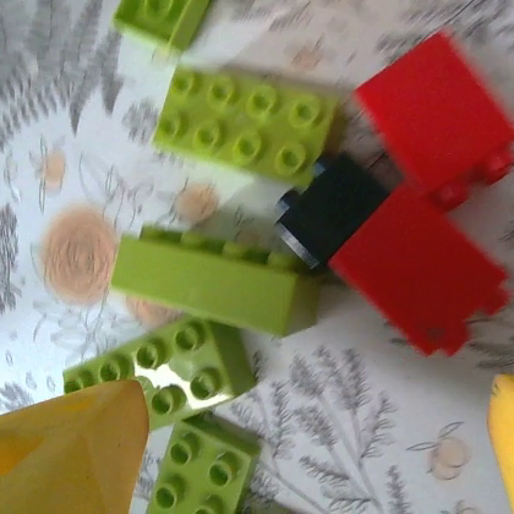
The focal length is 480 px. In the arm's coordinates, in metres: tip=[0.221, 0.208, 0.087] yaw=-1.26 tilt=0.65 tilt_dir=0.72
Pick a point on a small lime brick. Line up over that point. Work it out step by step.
Small lime brick: at (206, 470)
Spot straight below the gripper: (377, 355)
Gap right in the picture ~ -0.057 m
Gap up in the picture ~ -0.038 m
Picture right, in the arm's axes = (cos(yaw), sin(yaw)) = (cos(-1.26), sin(-1.26)) = (0.306, -0.952)
Picture up, in the arm's axes = (-sin(yaw), cos(yaw)) = (0.952, 0.306)
Move = gap right * picture right + gap up * picture up = -0.057 * (0.306, -0.952) + (-0.038) * (0.952, 0.306) = (-0.054, 0.043) m
New position = tip + move = (0.221, 0.208) + (-0.054, 0.043) = (0.167, 0.251) m
Distance to move = sqrt((-0.054)**2 + 0.043**2) = 0.069 m
Lined up before the move (within 0.02 m)? 0.069 >= 0.02, so no
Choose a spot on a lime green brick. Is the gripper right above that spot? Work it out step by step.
Lime green brick: at (190, 364)
Spot straight below the gripper: (377, 355)
Gap right in the picture ~ -0.059 m
Gap up in the picture ~ -0.002 m
Picture right, in the arm's axes = (cos(yaw), sin(yaw)) = (cos(-1.26), sin(-1.26)) = (0.306, -0.952)
Picture up, in the arm's axes = (-sin(yaw), cos(yaw)) = (0.952, 0.306)
Move = gap right * picture right + gap up * picture up = -0.059 * (0.306, -0.952) + (-0.002) * (0.952, 0.306) = (-0.020, 0.056) m
New position = tip + move = (0.221, 0.208) + (-0.020, 0.056) = (0.201, 0.264) m
Distance to move = sqrt((-0.020)**2 + 0.056**2) = 0.059 m
Lined up (within 0.02 m)? 0.059 >= 0.02, so no
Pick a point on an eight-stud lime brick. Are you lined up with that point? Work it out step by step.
Eight-stud lime brick: at (252, 122)
Spot straight below the gripper: (377, 355)
Gap right in the picture ~ -0.036 m
Gap up in the picture ~ 0.079 m
Picture right, in the arm's axes = (cos(yaw), sin(yaw)) = (cos(-1.26), sin(-1.26)) = (0.306, -0.952)
Picture up, in the arm's axes = (-sin(yaw), cos(yaw)) = (0.952, 0.306)
Move = gap right * picture right + gap up * picture up = -0.036 * (0.306, -0.952) + 0.079 * (0.952, 0.306) = (0.064, 0.058) m
New position = tip + move = (0.221, 0.208) + (0.064, 0.058) = (0.285, 0.266) m
Distance to move = sqrt(0.064**2 + 0.058**2) = 0.086 m
Lined up (within 0.02 m)? 0.086 >= 0.02, so no
